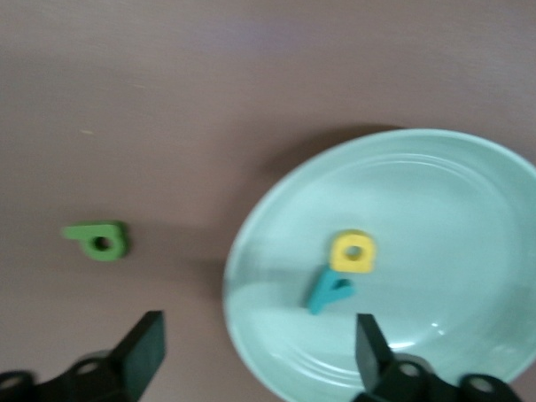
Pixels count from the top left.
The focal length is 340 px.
the green plate at (x=496, y=197) distance to camera: 193 mm
end effector lateral offset to the green plate at (x=496, y=197): right 131 mm
in-hand camera vertical offset from the tool axis to the green plate at (x=496, y=197): up 56 mm
